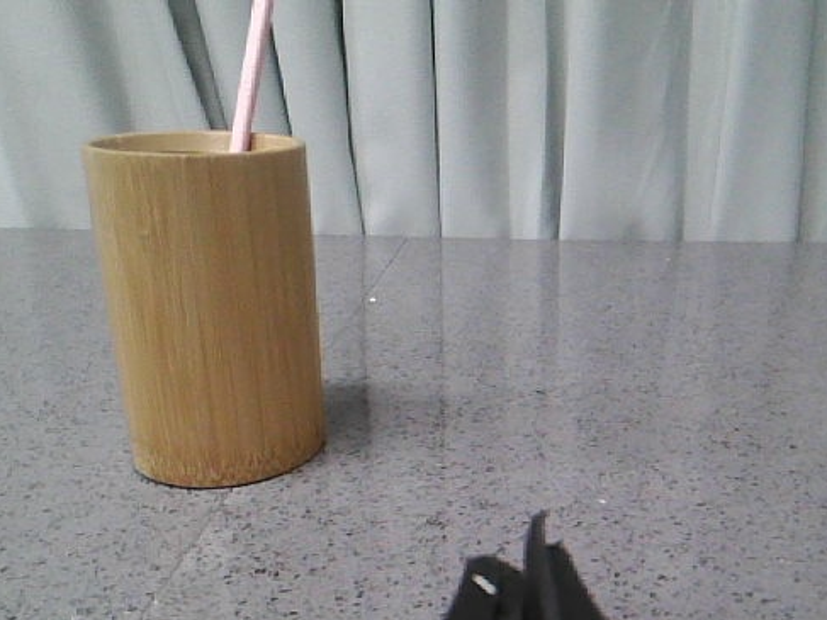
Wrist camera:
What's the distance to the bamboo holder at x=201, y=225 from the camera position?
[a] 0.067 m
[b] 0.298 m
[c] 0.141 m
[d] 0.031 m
[b] 0.298 m

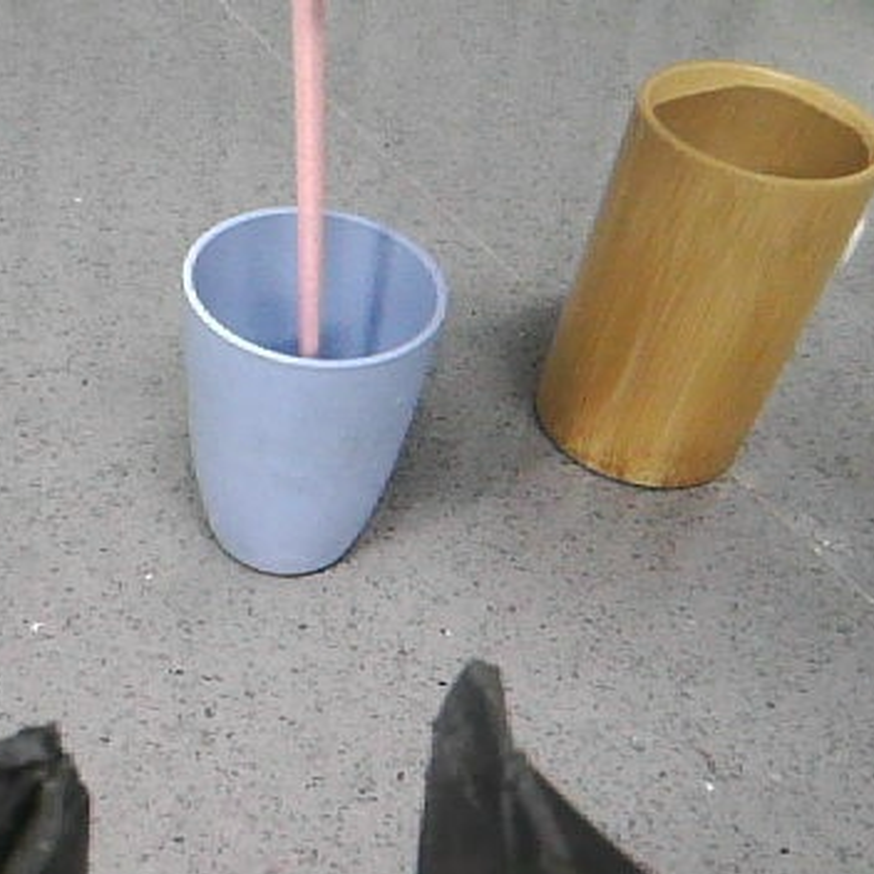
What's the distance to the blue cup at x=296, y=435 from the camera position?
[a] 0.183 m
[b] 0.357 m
[b] 0.357 m

